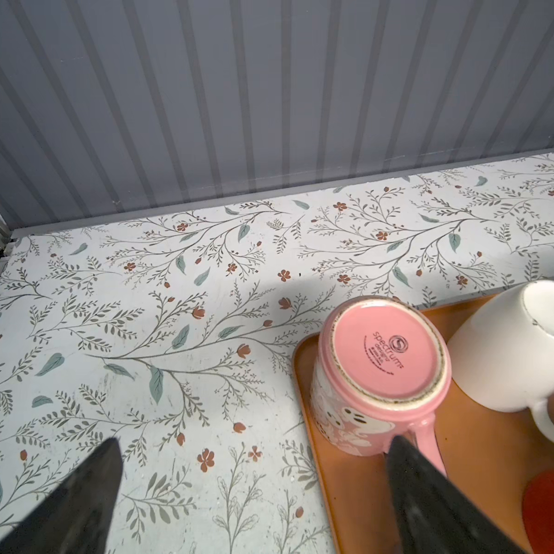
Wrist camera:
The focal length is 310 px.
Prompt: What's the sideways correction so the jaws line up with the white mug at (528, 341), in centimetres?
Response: I'd say 20.4 cm to the right.

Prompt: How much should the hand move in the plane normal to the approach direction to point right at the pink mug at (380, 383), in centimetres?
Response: You'd move 8.2 cm to the right and 5.9 cm down.

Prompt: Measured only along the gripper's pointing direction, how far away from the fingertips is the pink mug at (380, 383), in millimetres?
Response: 86 mm ahead.

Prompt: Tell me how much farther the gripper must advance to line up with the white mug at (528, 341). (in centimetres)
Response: 12.2 cm.

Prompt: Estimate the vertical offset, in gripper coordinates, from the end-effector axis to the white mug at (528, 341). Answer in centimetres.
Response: Shift 5.6 cm down.

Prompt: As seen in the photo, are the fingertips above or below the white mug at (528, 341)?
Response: In the photo, the fingertips are below the white mug at (528, 341).

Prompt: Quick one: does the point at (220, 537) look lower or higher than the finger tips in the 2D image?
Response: The point at (220, 537) is lower in the 2D image.

